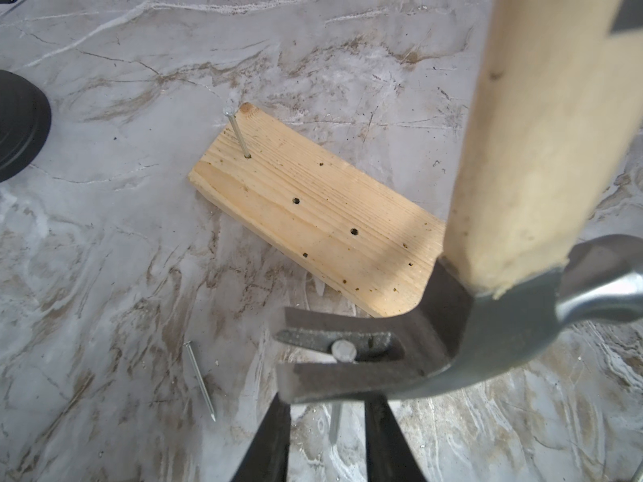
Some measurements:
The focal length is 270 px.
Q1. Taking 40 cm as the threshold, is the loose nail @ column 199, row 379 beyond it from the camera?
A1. No.

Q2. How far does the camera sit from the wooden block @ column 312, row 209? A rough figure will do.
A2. 20 cm.

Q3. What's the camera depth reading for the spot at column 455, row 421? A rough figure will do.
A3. 19 cm.

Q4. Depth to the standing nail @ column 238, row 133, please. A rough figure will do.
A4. 21 cm.

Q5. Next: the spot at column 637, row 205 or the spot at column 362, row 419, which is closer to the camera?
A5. The spot at column 362, row 419.

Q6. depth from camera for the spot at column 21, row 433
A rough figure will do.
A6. 20 cm.

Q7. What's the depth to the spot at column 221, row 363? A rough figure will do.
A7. 21 cm.

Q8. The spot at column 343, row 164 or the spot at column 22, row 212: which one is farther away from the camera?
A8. The spot at column 22, row 212.

